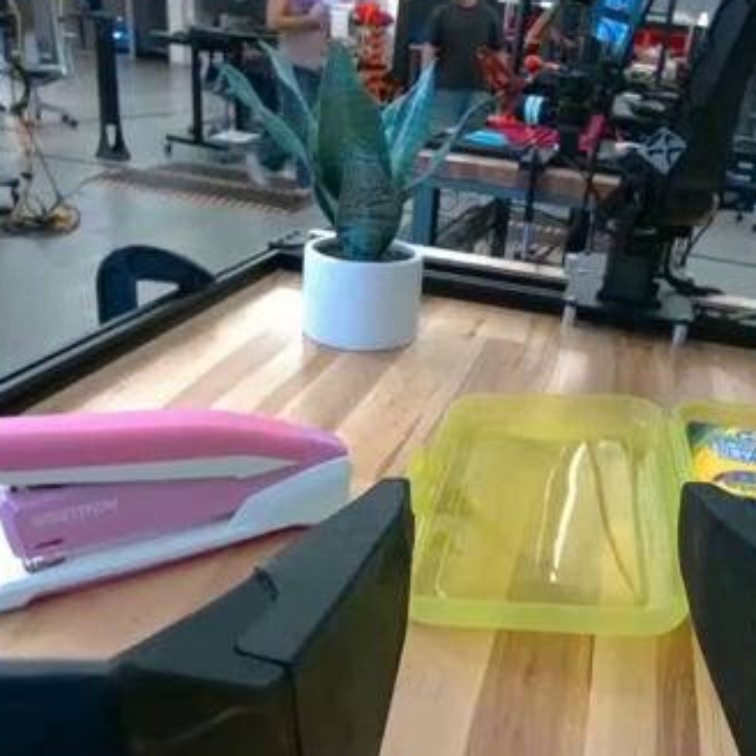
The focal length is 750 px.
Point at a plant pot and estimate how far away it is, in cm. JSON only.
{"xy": [360, 293], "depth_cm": 58.6}
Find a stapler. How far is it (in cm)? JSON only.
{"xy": [134, 487], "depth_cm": 31.9}
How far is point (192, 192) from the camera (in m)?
4.168
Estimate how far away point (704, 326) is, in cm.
72.0
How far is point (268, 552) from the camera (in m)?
0.359
